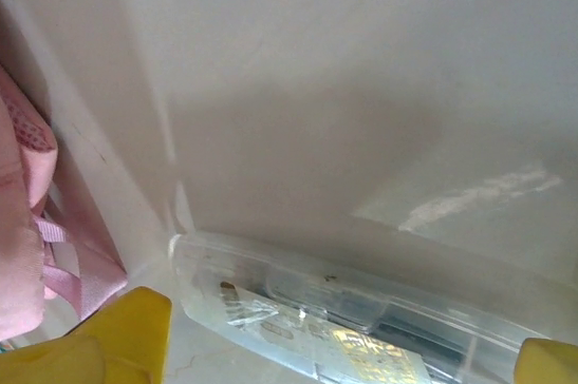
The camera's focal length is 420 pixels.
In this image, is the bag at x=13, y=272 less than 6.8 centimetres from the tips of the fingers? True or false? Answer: False
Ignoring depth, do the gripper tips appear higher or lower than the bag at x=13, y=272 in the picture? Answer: Lower
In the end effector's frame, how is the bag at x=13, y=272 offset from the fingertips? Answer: 12.5 centimetres left; 3.0 centimetres down; 7.4 centimetres forward
